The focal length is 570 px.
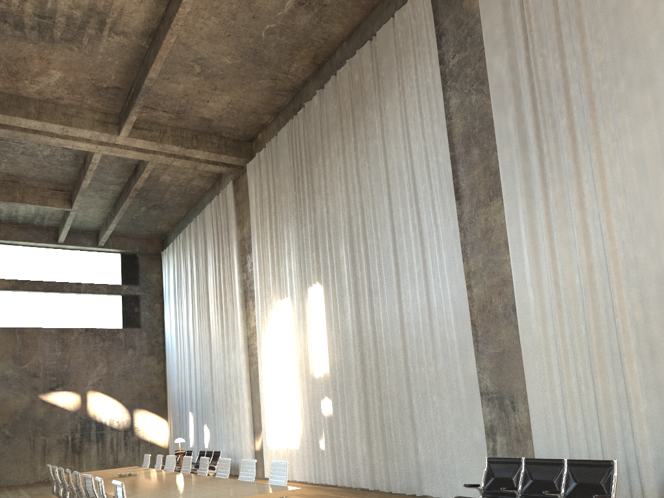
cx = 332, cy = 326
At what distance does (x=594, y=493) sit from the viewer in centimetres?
601

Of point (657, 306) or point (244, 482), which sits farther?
point (244, 482)

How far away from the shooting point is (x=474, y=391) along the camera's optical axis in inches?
340

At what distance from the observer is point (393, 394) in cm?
1030

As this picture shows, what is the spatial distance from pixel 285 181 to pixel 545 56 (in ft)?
24.7

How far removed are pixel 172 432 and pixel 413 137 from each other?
15.9m

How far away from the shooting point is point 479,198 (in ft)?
28.9

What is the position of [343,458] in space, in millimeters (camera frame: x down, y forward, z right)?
(2716, 11663, 232)

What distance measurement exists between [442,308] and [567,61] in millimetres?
3873

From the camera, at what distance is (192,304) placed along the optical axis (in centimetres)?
1992

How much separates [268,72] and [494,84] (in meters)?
6.45

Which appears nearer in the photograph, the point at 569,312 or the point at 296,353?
the point at 569,312

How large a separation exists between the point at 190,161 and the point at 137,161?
204cm

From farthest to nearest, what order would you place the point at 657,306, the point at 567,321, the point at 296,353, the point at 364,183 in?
the point at 296,353
the point at 364,183
the point at 567,321
the point at 657,306

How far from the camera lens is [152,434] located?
22.6 metres

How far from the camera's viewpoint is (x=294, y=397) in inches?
530

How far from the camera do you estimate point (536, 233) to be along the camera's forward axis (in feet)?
25.4

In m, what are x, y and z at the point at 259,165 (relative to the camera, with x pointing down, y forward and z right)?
(-4.32, 15.28, -1.94)

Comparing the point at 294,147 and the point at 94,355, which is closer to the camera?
the point at 294,147

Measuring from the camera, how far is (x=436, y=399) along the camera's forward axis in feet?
30.6

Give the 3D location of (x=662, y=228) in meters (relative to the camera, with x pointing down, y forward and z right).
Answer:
(-1.07, 6.27, 3.64)

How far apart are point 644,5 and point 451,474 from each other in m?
6.73

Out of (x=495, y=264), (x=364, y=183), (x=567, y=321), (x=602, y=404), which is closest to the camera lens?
(x=602, y=404)
